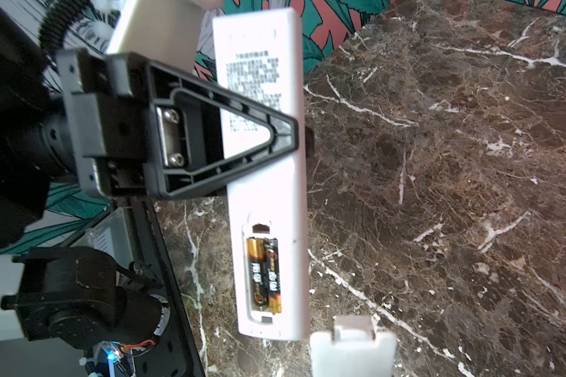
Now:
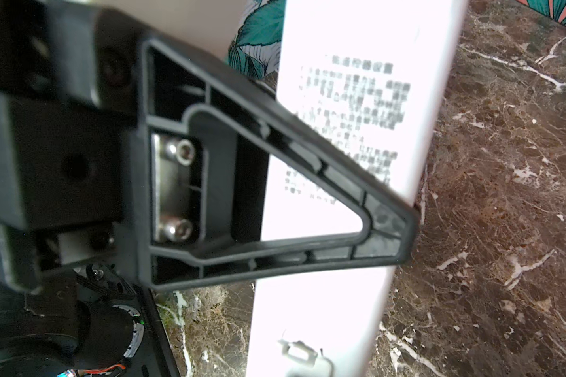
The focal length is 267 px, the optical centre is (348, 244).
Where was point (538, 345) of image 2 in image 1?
[511, 302]
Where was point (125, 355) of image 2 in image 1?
[155, 332]
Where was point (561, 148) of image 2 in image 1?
[534, 118]
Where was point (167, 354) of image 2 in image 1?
[188, 333]
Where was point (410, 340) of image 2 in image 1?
[388, 306]
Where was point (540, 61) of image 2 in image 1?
[512, 44]
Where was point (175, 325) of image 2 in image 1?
[194, 309]
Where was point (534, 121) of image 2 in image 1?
[507, 98]
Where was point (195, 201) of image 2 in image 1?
moved
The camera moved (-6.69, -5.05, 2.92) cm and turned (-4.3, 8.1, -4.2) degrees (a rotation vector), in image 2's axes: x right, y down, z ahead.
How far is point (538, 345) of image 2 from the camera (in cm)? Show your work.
In image 1: (511, 302)
Lens distortion: small, but non-square pixels can throw off triangulation
Depth ≈ 26.6 cm
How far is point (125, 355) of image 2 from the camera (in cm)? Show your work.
In image 1: (155, 332)
Lens distortion: small, but non-square pixels can throw off triangulation
Depth ≈ 29.5 cm
